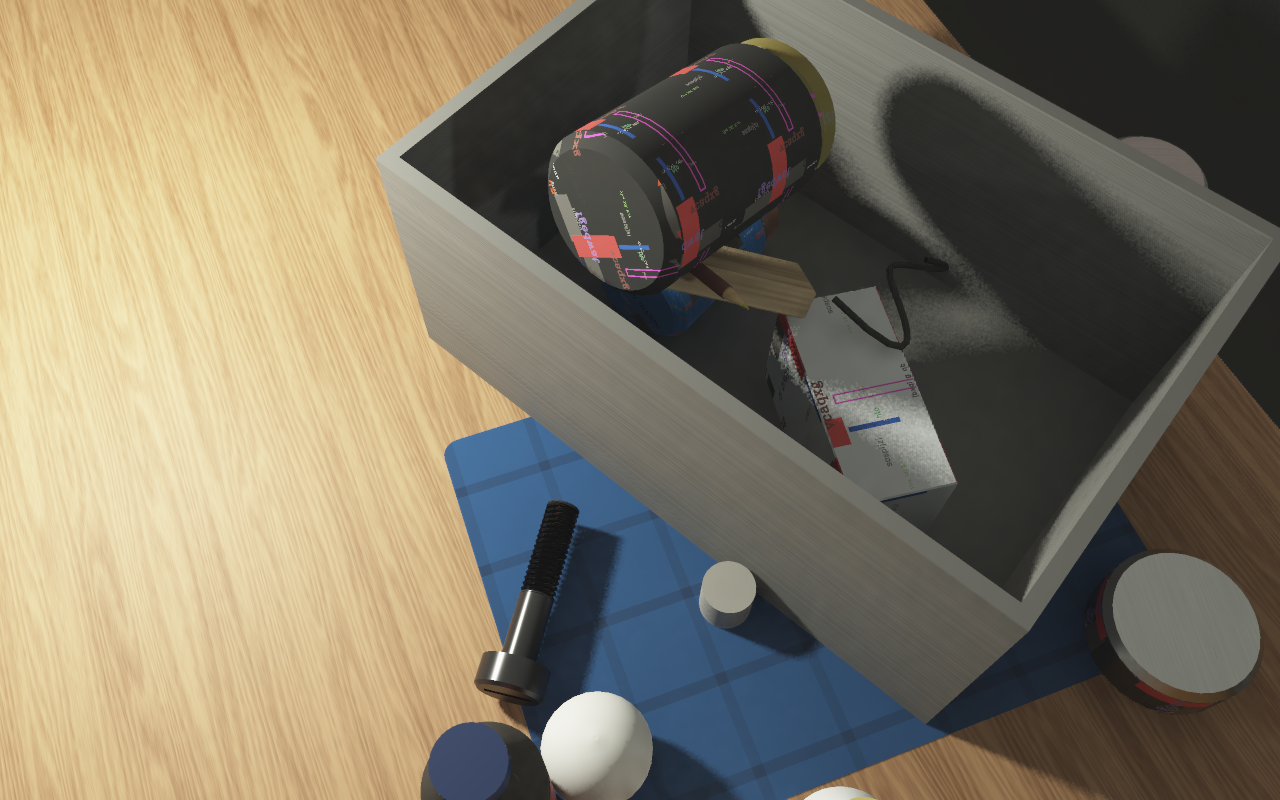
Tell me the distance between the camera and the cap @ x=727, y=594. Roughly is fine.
58 centimeters.

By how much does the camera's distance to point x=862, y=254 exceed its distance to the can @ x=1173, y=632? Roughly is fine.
16 centimeters.

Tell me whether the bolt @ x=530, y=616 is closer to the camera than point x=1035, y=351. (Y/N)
Y.

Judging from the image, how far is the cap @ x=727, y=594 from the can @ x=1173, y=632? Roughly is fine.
24 centimeters.

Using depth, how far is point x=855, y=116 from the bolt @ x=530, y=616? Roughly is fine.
36 centimeters.

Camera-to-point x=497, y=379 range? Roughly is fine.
66 centimeters.

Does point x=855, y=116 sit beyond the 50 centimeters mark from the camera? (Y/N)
Y.

